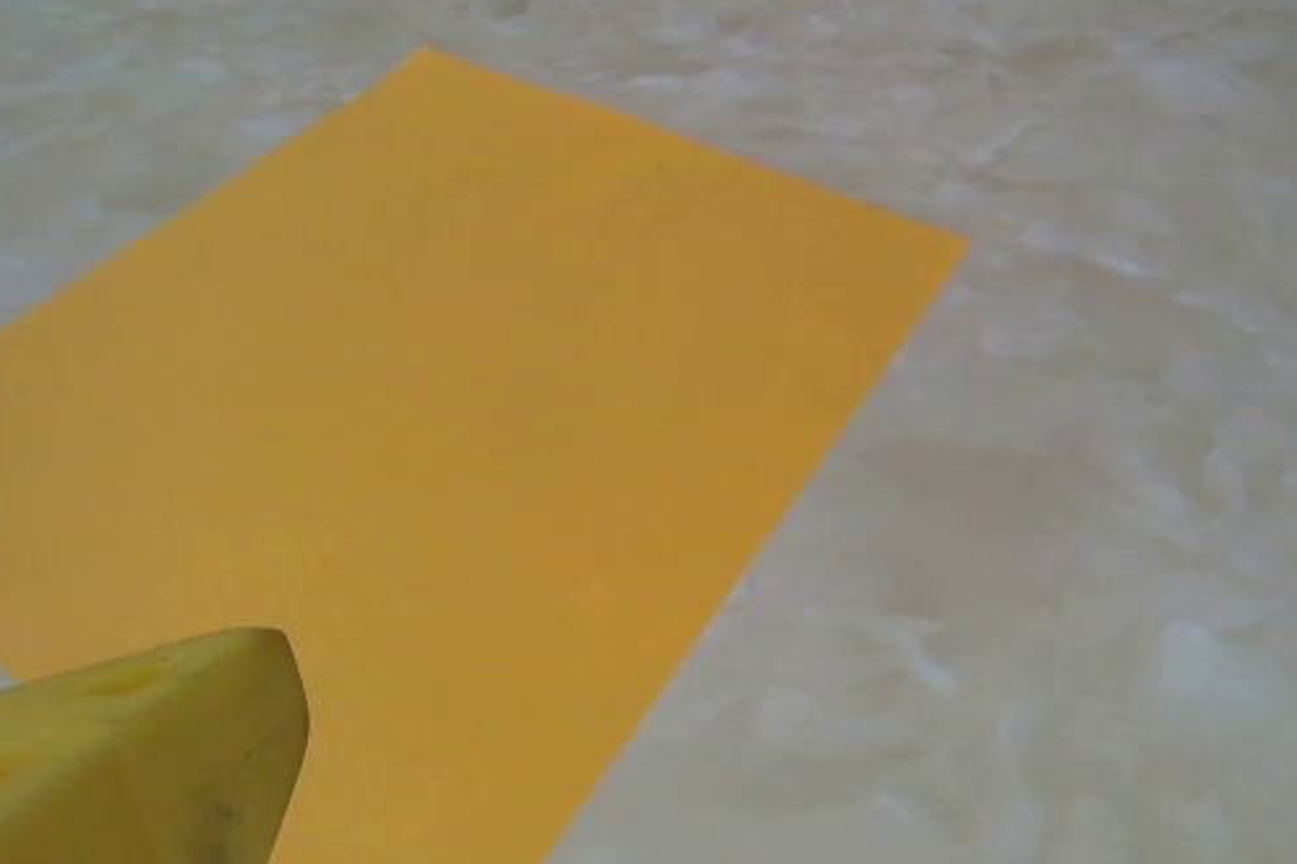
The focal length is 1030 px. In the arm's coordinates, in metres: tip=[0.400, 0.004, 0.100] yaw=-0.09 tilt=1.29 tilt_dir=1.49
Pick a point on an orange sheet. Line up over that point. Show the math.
Orange sheet: at (457, 400)
Spot straight below the gripper: below the picture
Offset right in the picture ≈ -0.082 m
Offset up in the picture ≈ 0.112 m
Picture right, in the arm's axes = (cos(yaw), sin(yaw)) = (cos(-0.09), sin(-0.09)) = (0.996, -0.090)
Picture up, in the arm's axes = (-sin(yaw), cos(yaw)) = (0.090, 0.996)
Move = offset right × picture right + offset up × picture up = -0.082 × (0.996, -0.090) + 0.112 × (0.090, 0.996) = (-0.072, 0.119) m
Target = tip + move = (0.400, 0.004) + (-0.072, 0.119) = (0.328, 0.123) m
Distance to move = √((-0.072)² + 0.119²) = 0.139 m
Lined up to begin with (within 0.02 m)? 0.139 ≥ 0.02, so no
